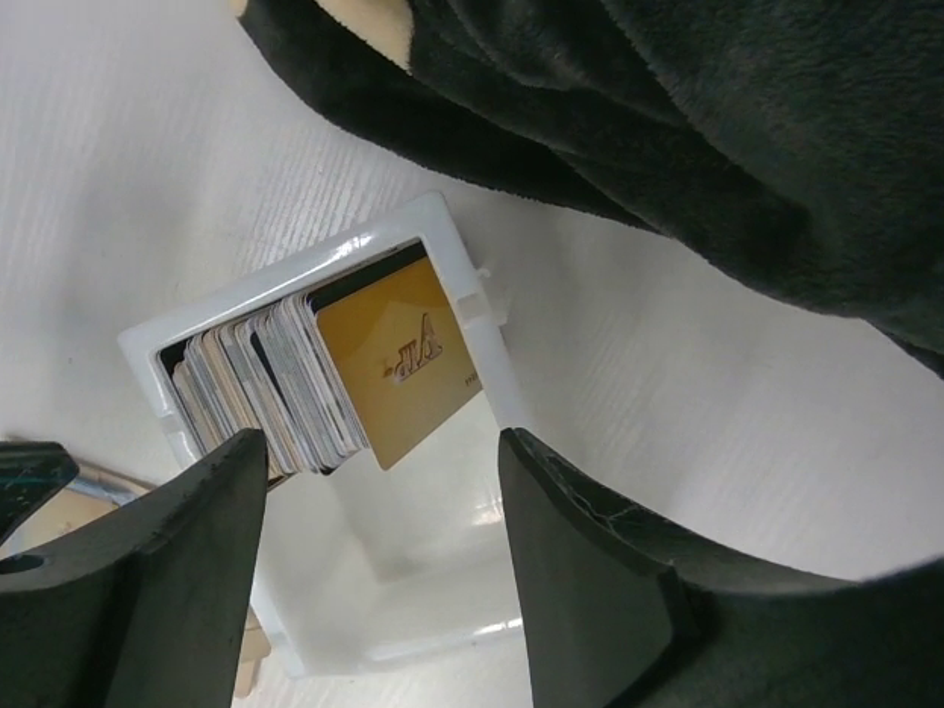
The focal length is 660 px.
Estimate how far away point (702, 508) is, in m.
0.271
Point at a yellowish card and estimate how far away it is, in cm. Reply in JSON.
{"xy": [388, 326], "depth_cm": 20.9}
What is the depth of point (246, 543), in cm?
12.5
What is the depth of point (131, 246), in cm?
29.7
